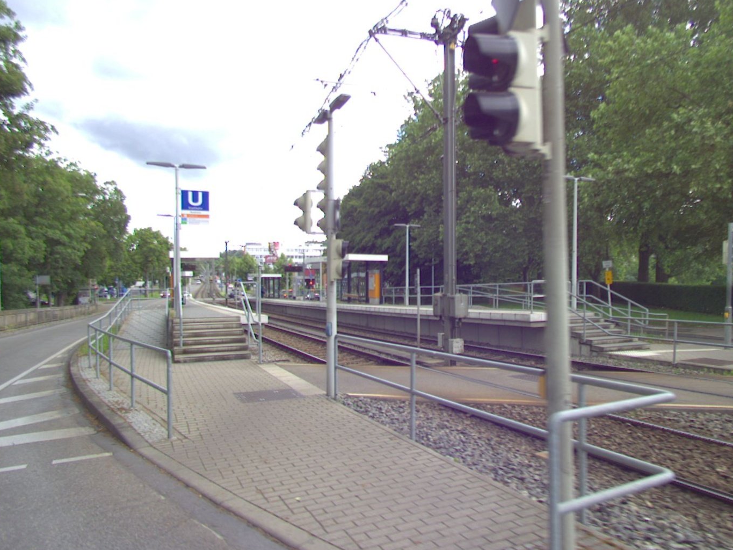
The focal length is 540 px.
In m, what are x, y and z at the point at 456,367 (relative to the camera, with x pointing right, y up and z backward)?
(1.83, -1.80, -10.63)

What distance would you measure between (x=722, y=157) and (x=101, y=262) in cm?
5525

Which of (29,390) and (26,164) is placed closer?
(29,390)

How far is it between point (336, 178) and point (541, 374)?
16.9 ft

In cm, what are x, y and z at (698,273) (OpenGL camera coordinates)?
(2850, 12, -4440)

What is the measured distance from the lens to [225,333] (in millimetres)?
13570

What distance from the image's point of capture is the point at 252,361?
39.9 feet

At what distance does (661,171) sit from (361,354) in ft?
43.5

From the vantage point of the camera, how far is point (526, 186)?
136 ft

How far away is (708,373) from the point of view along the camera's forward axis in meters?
9.53

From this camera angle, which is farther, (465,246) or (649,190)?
(465,246)

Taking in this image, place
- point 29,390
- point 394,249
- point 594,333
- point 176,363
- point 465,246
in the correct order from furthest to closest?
point 394,249
point 465,246
point 594,333
point 176,363
point 29,390

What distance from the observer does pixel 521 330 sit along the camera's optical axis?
16.0m

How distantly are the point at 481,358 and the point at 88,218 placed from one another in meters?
52.0

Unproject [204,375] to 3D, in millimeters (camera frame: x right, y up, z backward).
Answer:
(-2968, -1799, -10026)

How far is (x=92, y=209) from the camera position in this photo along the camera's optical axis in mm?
56248

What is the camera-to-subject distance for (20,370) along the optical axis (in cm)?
1243

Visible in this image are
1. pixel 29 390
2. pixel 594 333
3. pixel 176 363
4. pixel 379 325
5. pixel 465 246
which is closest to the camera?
pixel 29 390

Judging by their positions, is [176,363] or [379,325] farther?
[379,325]

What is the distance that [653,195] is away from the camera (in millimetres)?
18807

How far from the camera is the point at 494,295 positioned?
20.2 metres

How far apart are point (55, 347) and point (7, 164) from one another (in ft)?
38.9

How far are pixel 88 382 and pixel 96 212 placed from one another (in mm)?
51631
